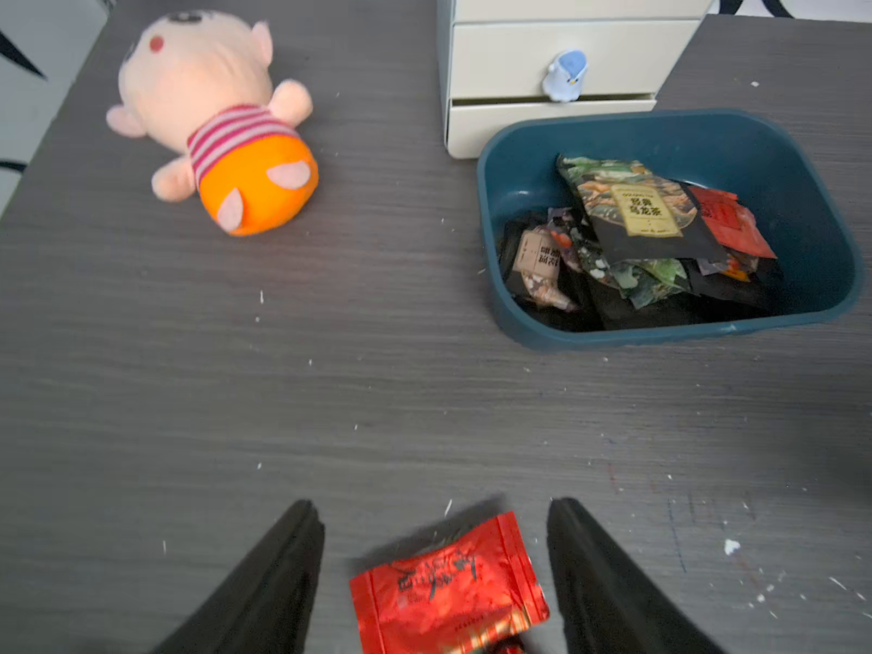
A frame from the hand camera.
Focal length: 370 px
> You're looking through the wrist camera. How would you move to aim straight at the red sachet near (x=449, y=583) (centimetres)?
right by 1.4, then down by 13.6
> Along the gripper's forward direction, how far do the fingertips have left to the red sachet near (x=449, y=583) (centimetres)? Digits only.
6.1
